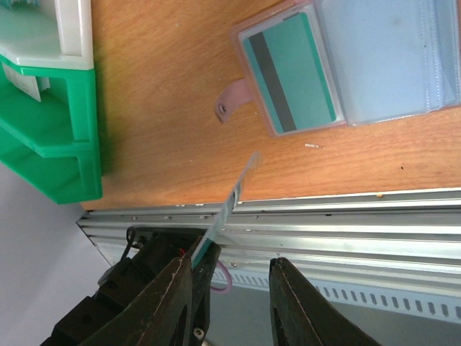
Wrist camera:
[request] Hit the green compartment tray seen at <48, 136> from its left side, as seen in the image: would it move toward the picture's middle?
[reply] yes
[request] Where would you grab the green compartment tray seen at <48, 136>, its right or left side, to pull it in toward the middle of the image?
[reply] right
